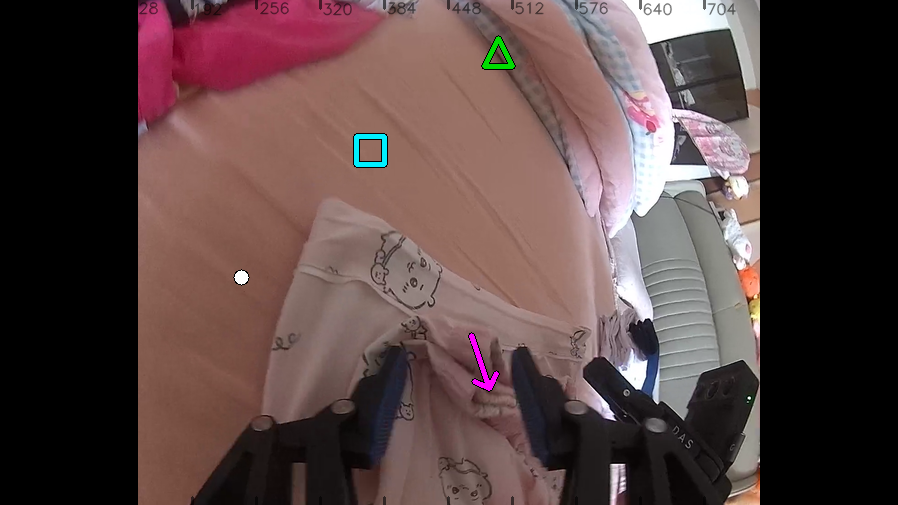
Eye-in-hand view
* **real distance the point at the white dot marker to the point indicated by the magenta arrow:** 125 millimeters.
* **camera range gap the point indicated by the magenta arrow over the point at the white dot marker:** 46 millimeters.
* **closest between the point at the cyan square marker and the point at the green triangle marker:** The point at the cyan square marker.
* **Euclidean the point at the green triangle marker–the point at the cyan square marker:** 537 millimeters.
